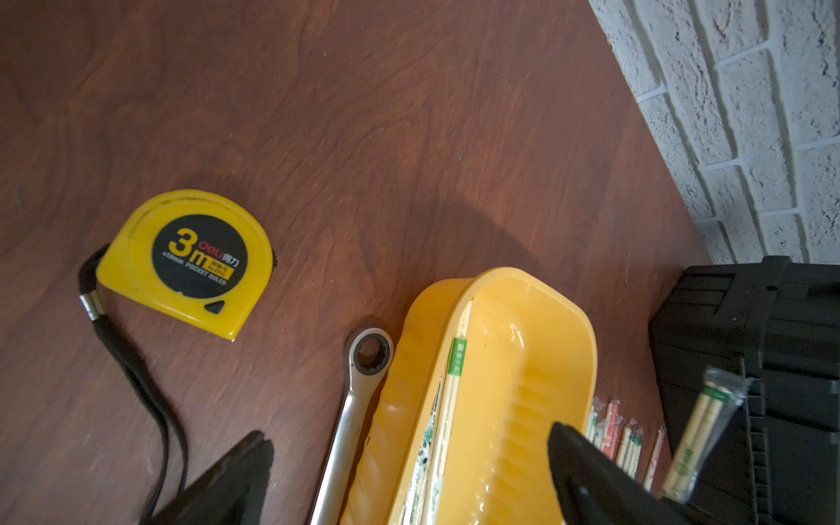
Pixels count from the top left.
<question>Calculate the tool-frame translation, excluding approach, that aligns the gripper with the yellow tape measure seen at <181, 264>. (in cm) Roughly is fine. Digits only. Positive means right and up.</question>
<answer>-10, 3</answer>
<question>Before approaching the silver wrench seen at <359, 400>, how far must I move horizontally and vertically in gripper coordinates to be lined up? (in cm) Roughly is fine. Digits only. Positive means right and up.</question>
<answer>-4, -7</answer>
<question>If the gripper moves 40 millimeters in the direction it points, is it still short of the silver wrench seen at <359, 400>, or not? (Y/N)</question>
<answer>Y</answer>
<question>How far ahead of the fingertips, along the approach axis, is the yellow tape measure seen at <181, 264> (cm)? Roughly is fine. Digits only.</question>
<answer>5</answer>
